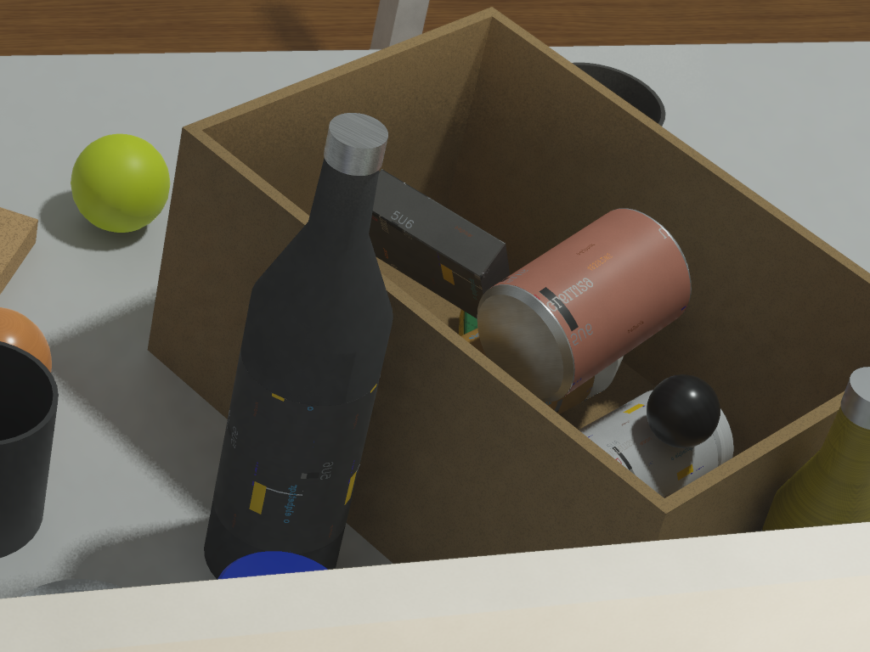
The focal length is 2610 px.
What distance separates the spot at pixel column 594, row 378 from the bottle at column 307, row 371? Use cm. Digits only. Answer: 26
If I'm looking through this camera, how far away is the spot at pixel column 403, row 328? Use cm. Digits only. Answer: 142
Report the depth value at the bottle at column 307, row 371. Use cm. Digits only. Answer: 135
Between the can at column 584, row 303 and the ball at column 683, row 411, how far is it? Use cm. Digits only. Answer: 9
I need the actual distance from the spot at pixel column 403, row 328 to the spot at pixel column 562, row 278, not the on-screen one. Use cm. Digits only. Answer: 10
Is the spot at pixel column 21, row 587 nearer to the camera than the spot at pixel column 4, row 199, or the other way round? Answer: spot at pixel column 21, row 587
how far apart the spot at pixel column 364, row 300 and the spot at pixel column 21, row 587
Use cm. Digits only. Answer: 26
